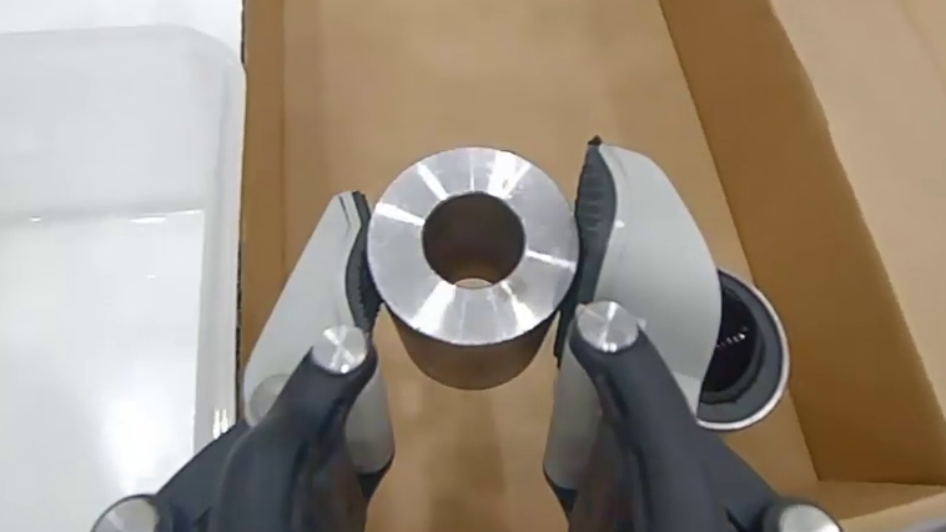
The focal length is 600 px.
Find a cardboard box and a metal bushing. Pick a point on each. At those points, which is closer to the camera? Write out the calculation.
Cardboard box: pixel (745, 1), depth ~ 26.4 cm
Metal bushing: pixel (473, 235), depth ~ 12.0 cm
Comparison: 12.0 < 26.4
Answer: metal bushing
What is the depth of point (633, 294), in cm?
9.8
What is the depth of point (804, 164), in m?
0.23
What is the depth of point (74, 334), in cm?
22.2
